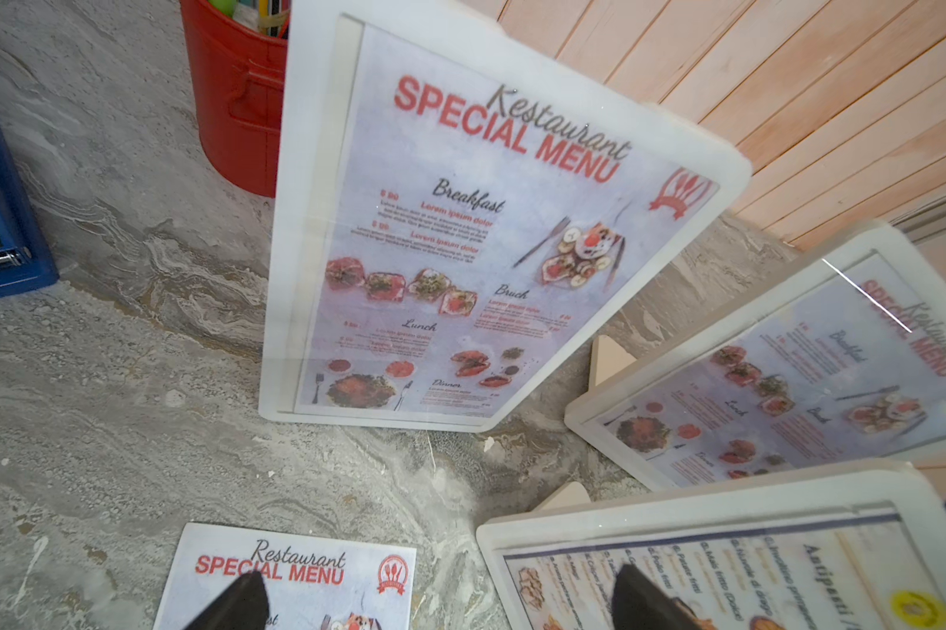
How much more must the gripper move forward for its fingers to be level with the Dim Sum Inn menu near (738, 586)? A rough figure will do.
5 cm.
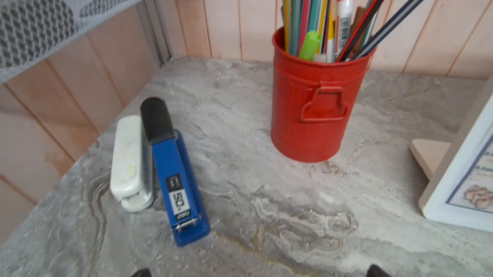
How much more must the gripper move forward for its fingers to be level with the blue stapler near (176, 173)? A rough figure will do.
11 cm.
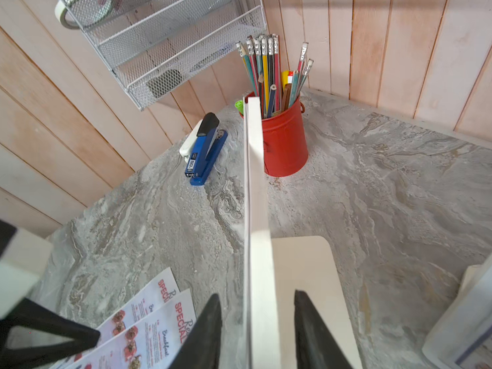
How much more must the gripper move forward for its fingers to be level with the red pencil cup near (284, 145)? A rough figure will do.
27 cm.
